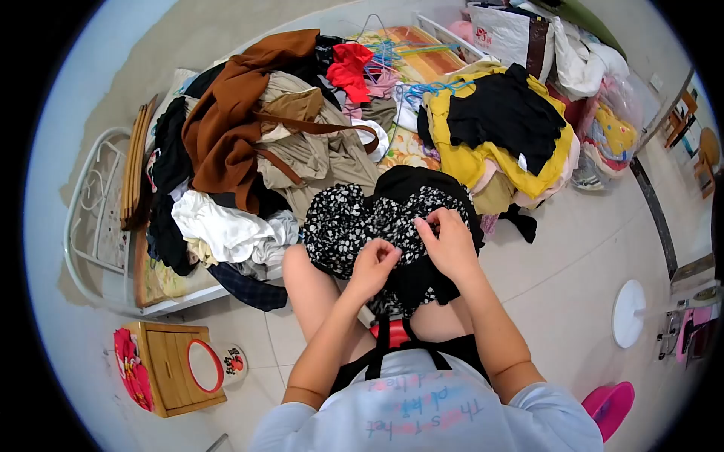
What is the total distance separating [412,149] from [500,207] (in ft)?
1.038

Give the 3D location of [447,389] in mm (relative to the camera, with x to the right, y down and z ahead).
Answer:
(87, 206, 232)

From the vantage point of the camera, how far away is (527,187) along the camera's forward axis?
19.88 inches

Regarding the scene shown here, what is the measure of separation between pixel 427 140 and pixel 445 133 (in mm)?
72

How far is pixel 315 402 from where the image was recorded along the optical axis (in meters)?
0.290

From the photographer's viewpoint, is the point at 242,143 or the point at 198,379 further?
the point at 198,379

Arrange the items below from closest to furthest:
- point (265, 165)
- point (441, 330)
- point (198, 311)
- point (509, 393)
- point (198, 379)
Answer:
point (509, 393), point (441, 330), point (265, 165), point (198, 379), point (198, 311)

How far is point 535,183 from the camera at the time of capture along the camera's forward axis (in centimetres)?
50.0

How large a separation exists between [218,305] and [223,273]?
67.2cm

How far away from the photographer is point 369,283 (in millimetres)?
366

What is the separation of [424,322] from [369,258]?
193mm

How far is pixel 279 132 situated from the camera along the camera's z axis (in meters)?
0.484

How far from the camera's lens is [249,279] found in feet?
2.022

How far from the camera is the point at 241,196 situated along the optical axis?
43.5 centimetres

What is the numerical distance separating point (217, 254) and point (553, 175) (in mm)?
908

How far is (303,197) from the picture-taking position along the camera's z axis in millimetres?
569

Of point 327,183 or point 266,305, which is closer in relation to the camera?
point 327,183

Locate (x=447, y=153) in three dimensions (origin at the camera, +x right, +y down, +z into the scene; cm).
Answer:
(17.7, -19.0, 55.9)

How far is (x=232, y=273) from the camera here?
0.569 metres

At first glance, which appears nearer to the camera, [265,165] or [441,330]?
[441,330]

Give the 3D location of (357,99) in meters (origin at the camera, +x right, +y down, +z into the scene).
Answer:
(-0.062, -0.377, 0.608)

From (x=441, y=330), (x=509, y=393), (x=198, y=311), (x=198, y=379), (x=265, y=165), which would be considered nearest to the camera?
(x=509, y=393)

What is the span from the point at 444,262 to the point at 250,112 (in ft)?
1.724
